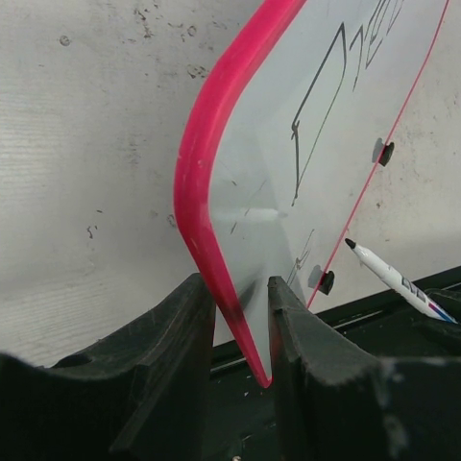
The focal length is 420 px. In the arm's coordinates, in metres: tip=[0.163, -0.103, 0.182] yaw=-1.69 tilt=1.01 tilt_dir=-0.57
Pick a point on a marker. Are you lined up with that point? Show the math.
Marker: at (380, 268)
Where the gripper would land if lowered vertically: (237, 282)
Gap right in the picture ≈ 0.114 m
Gap up in the picture ≈ -0.002 m
Picture right, in the arm's axes = (cos(yaw), sin(yaw)) = (cos(-1.69), sin(-1.69)) = (-0.119, -0.993)
Picture up, in the arm's axes = (-sin(yaw), cos(yaw)) = (0.993, -0.119)
Move = gap right × picture right + gap up × picture up = 0.114 × (-0.119, -0.993) + (-0.002) × (0.993, -0.119) = (-0.016, -0.113) m
Goal = tip + move = (0.163, -0.103) + (-0.016, -0.113) = (0.147, -0.216) m
Length of the move = √((-0.016)² + (-0.113)²) = 0.114 m
Lined up (within 0.02 m)? 0.114 ≥ 0.02, so no
